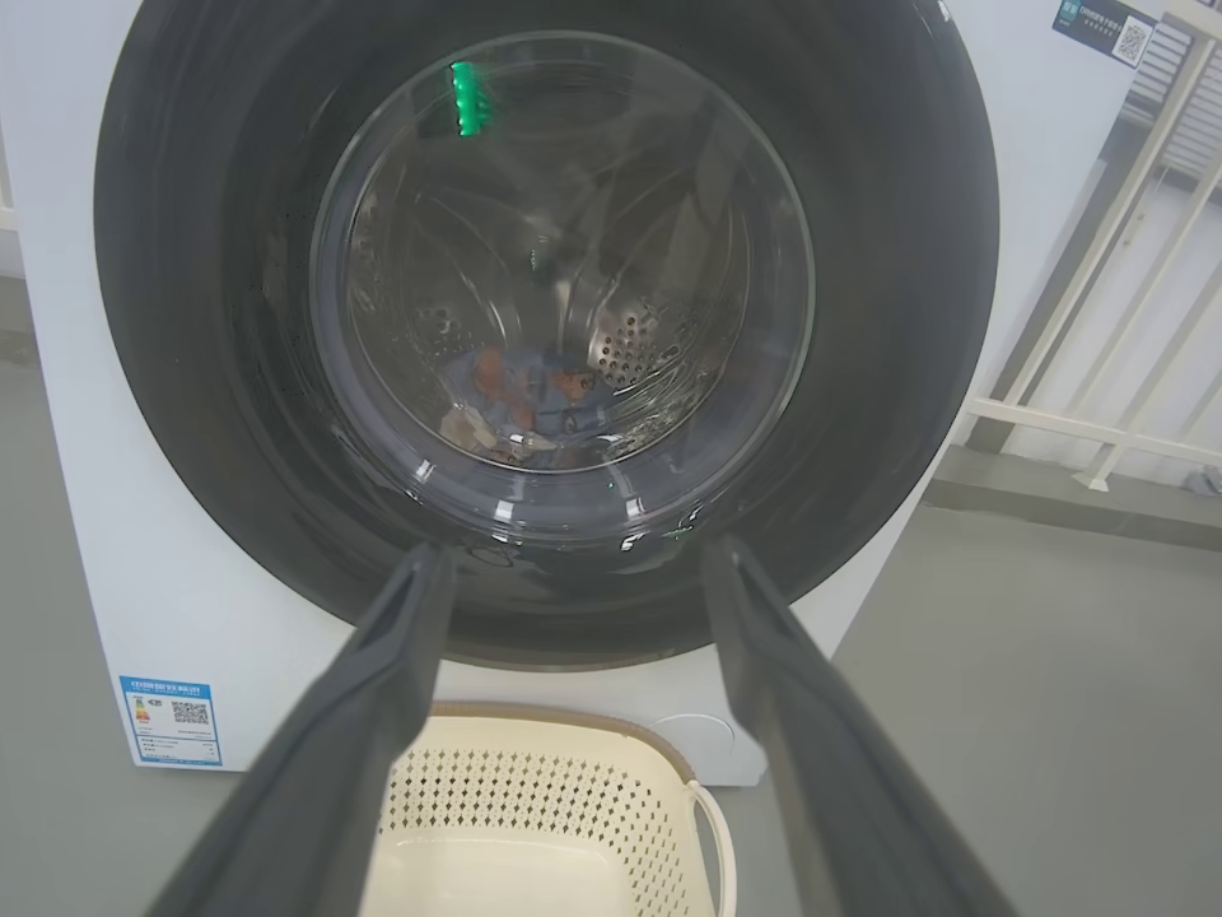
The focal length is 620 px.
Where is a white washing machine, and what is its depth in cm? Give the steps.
Pixel: (428, 186)
Endpoints: (47, 392), (964, 392)
Span in pixels = 964 - 47 = 917 px
Real span ~ 51.7 cm
Distance from the camera = focal length * real span / span in pixels = 620 * 51.7 / 917 = 35.0 cm
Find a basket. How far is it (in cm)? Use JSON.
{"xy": [536, 813], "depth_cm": 52.8}
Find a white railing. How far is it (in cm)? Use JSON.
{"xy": [1147, 418], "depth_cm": 131.4}
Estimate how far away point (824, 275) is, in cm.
33.9
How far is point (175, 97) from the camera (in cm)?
25.3
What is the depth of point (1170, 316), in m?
1.212
